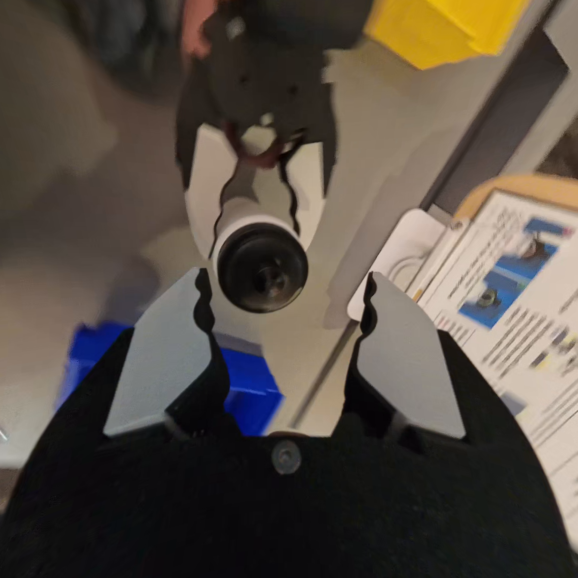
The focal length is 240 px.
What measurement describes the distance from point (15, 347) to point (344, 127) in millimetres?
555

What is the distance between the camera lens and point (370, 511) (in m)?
0.042

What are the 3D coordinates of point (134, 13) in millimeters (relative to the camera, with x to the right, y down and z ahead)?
(-118, -210, 185)

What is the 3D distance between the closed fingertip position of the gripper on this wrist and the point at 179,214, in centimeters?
25.3

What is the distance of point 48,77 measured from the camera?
24.5 centimetres

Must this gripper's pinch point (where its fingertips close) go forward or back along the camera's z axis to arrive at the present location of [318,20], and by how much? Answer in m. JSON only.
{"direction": "back", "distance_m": 0.065}

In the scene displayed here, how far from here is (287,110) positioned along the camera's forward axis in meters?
0.155

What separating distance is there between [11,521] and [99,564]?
0.022m

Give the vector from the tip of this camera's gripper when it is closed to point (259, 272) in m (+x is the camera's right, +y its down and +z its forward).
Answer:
(-0.019, -0.001, 0.020)

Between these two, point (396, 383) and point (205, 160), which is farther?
point (205, 160)

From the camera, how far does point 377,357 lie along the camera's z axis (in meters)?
0.075

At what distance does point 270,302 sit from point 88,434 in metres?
0.127

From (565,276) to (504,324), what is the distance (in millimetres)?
70

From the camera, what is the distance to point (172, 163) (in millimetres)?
302

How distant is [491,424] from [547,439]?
0.309 meters

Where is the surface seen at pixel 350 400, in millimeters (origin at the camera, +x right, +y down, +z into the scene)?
(19, 35, 76)

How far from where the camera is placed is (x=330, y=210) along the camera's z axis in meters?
0.378

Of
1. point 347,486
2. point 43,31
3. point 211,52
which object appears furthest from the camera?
point 43,31

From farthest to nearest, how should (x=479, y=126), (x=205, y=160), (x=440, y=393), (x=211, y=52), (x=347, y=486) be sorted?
(x=479, y=126)
(x=205, y=160)
(x=211, y=52)
(x=440, y=393)
(x=347, y=486)

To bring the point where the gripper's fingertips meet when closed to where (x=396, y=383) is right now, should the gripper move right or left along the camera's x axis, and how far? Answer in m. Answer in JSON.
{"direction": "right", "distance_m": 0.030}

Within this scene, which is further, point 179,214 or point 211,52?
point 179,214

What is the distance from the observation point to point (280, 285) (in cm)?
16.9

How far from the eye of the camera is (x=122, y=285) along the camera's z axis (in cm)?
34.7

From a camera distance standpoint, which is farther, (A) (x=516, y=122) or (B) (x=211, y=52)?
(A) (x=516, y=122)

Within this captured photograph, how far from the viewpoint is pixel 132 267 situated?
0.341 metres

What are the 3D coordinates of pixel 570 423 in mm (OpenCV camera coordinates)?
(276, 132, 237)

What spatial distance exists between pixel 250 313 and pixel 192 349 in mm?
346
